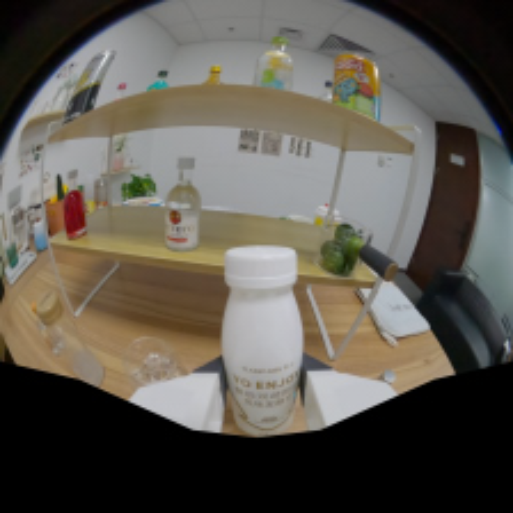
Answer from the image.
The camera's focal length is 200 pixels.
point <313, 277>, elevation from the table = 0.16 meters
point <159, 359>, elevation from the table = 0.05 meters
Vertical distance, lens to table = 0.26 meters
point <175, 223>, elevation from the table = 0.19 meters
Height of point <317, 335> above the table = 0.00 meters
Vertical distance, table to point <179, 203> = 0.21 meters
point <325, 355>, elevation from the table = 0.00 meters
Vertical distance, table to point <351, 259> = 0.19 meters
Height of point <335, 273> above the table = 0.16 meters
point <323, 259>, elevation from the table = 0.17 meters
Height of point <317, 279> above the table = 0.16 meters
